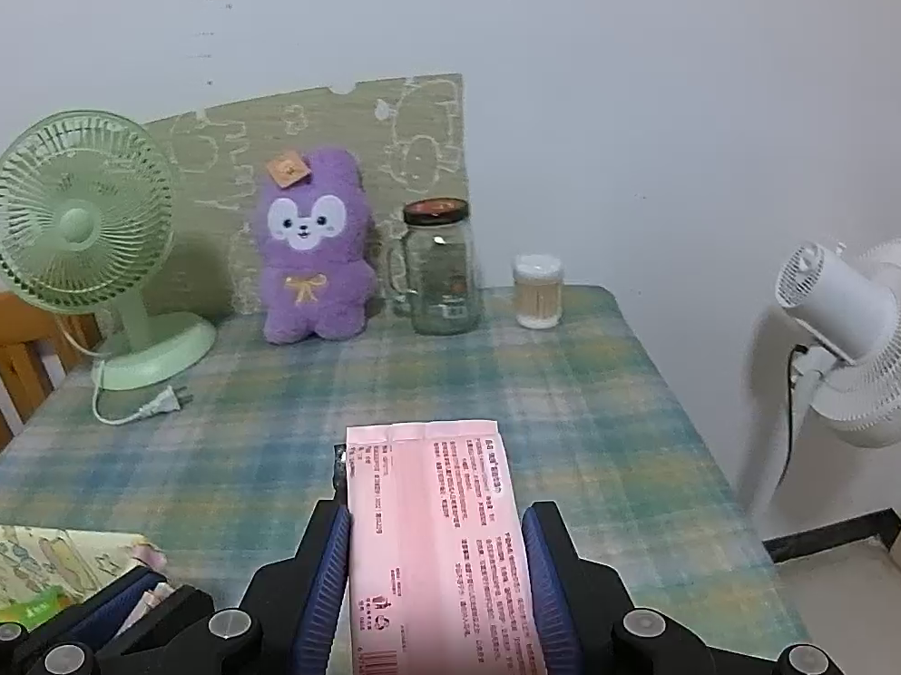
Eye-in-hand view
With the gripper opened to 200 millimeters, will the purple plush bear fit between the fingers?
Yes.

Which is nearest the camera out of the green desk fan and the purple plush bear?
Pretty sure it's the green desk fan.

